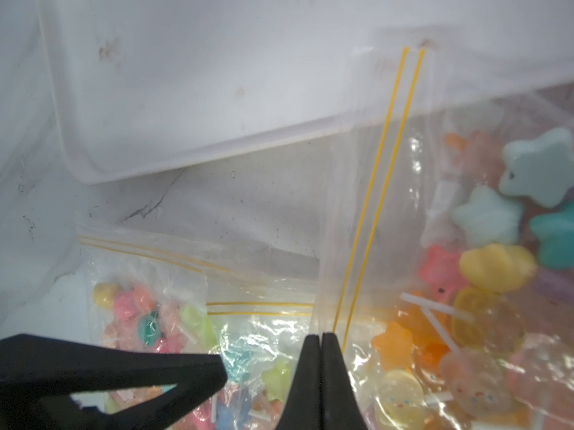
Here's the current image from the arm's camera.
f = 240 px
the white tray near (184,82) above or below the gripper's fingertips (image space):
Above.
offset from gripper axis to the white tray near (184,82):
Left 3.4 inches, up 3.4 inches.
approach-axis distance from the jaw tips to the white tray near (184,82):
4.2 inches.
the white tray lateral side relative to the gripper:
Left.
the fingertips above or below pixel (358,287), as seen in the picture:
Below.
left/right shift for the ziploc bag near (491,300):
Right 2.5 inches.
